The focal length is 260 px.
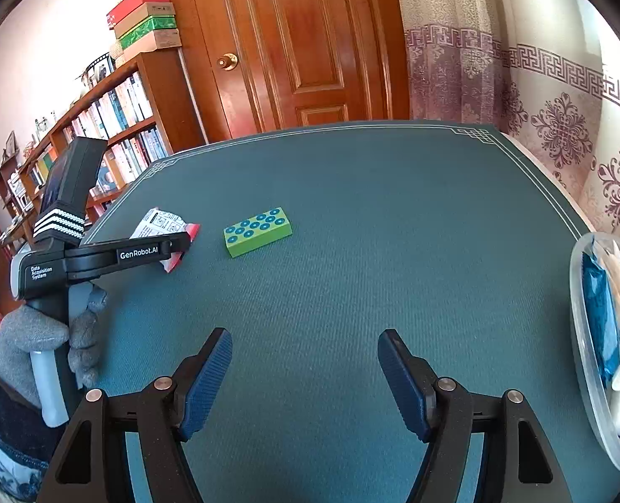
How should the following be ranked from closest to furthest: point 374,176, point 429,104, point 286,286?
point 286,286 < point 374,176 < point 429,104

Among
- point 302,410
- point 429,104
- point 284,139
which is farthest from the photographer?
point 429,104

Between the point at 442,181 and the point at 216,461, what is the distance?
331 millimetres

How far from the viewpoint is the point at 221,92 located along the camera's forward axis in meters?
0.832

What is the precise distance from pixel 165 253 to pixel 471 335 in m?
0.227

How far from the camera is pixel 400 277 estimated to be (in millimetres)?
182

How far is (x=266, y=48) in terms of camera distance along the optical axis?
706 millimetres

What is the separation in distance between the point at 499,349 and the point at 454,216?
0.446 ft

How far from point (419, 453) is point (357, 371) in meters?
0.064

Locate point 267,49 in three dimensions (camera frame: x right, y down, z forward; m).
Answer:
(-0.144, -0.733, 0.706)

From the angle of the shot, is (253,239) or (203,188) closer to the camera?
(253,239)

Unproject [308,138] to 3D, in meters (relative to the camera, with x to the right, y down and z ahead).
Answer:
(-0.001, -0.193, 0.409)

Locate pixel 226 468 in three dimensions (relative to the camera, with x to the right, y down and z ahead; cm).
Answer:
(-4.8, 12.5, 10.3)

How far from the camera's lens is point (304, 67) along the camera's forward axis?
0.754 meters

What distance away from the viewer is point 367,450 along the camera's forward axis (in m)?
0.104

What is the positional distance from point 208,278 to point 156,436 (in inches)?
7.00

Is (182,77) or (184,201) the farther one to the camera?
(182,77)

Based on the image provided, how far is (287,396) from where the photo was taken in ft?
0.441

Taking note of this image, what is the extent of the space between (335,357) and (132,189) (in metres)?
0.518

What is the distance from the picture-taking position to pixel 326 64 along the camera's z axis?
737 mm

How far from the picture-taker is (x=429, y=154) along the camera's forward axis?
0.313 metres

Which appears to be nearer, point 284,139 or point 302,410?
point 302,410

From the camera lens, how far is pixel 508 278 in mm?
160
